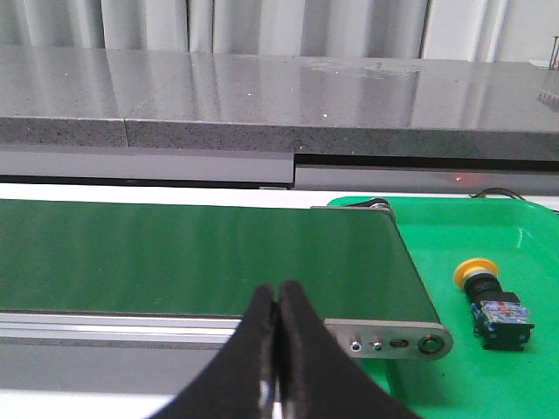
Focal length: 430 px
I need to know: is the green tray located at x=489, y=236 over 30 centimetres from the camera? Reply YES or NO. YES
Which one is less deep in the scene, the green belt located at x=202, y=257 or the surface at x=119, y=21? green belt located at x=202, y=257
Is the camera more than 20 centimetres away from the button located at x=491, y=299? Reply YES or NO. YES
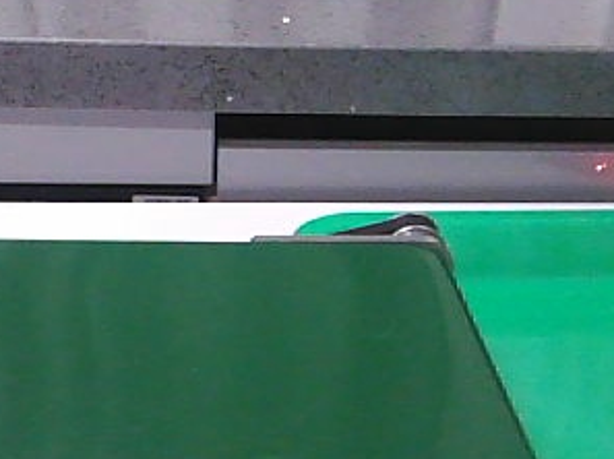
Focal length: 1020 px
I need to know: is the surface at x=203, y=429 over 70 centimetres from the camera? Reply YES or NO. NO
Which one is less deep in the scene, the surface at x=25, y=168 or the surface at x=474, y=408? surface at x=474, y=408
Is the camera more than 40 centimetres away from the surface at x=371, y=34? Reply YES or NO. YES
